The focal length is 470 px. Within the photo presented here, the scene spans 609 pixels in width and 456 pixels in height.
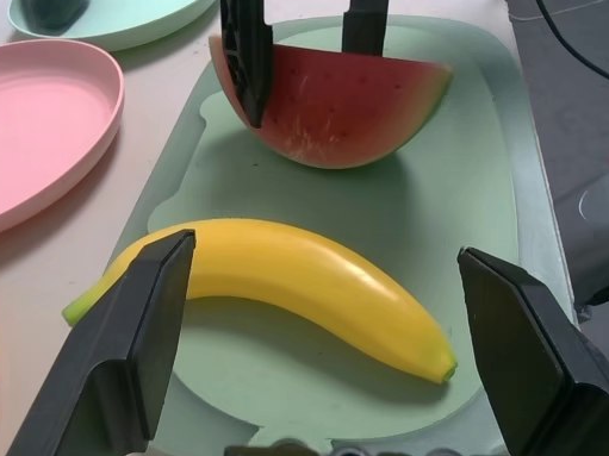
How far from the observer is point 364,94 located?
242mm

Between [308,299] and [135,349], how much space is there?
125mm

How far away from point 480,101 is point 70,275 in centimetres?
27.4

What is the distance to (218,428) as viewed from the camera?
0.193m

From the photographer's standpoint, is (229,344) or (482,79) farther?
(482,79)

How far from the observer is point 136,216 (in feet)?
0.921

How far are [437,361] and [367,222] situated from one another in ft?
0.303

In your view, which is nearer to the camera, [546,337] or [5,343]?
[546,337]

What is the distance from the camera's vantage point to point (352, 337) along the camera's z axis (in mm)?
197

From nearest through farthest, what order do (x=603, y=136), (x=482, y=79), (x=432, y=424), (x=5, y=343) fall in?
(x=432, y=424) < (x=5, y=343) < (x=482, y=79) < (x=603, y=136)

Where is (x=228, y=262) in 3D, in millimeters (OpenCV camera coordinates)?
(-34, 16, 211)

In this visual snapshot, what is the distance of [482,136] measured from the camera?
0.289 m

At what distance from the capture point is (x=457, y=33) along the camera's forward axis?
36.8 centimetres

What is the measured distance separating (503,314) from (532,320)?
0.011m

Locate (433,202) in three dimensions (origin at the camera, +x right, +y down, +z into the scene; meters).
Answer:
(0.070, -0.014, 0.260)

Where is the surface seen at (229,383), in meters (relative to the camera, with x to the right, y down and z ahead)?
(-0.033, 0.068, 0.204)

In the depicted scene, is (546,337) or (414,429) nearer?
(546,337)

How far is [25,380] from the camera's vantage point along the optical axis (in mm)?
219

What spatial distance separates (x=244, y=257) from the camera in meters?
0.210

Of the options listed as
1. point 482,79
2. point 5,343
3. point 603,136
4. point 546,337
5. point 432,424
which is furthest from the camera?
point 603,136

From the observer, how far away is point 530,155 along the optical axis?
27.5 cm

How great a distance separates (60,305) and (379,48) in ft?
0.787

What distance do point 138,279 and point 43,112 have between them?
1.042 ft
